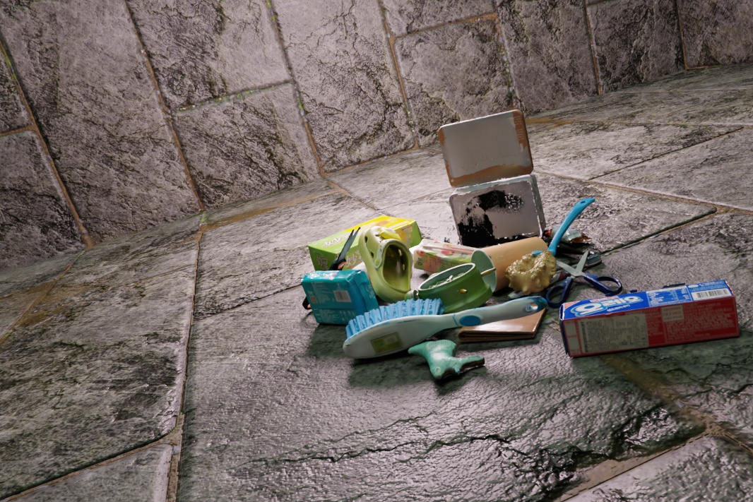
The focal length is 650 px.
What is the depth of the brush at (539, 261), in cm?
107.8
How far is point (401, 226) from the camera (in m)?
1.407
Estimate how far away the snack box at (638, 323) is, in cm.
80.8
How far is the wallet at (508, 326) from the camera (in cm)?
95.3
